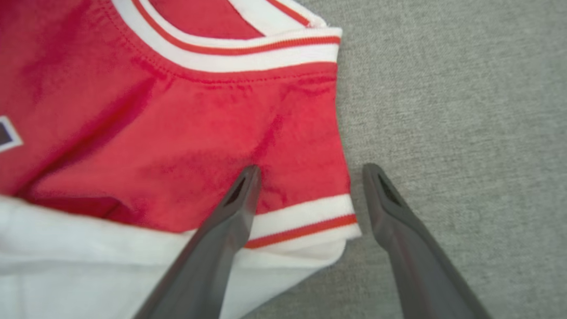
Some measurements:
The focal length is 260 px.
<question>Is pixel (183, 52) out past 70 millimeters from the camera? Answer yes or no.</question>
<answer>yes</answer>
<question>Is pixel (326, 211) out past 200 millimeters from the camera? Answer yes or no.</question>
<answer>no</answer>
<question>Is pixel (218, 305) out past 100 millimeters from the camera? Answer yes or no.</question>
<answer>no</answer>
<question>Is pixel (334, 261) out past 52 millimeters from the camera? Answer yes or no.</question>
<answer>yes</answer>
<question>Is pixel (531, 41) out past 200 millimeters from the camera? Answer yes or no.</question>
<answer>no</answer>
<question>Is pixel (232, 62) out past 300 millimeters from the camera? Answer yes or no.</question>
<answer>no</answer>
